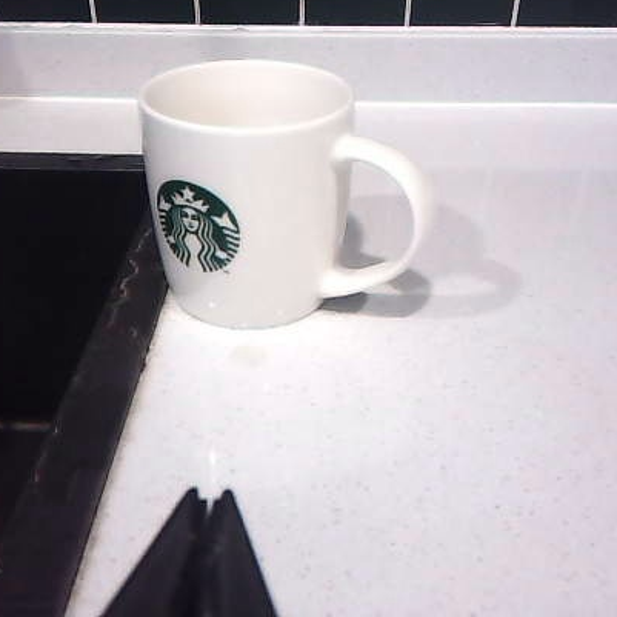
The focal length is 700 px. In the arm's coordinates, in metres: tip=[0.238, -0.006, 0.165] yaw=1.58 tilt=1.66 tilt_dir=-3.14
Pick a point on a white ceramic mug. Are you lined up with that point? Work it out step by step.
White ceramic mug: at (251, 194)
Where the gripper would land if it went straight down: below the picture
Error right in the picture ≈ -0.005 m
Error up in the picture ≈ 0.168 m
Picture right, in the arm's axes = (cos(yaw), sin(yaw)) = (cos(1.58), sin(1.58)) = (-0.009, 1.000)
Picture up, in the arm's axes = (-sin(yaw), cos(yaw)) = (-1.000, -0.009)
Move = error right × picture right + error up × picture up = -0.005 × (-0.009, 1.000) + 0.168 × (-1.000, -0.009) = (-0.168, -0.007) m
Target = tip + move = (0.238, -0.006) + (-0.168, -0.007) = (0.070, -0.013) m
Length of the move = √((-0.168)² + (-0.007)²) = 0.168 m
Lined up (within 0.02 m)? 0.168 ≥ 0.02, so no
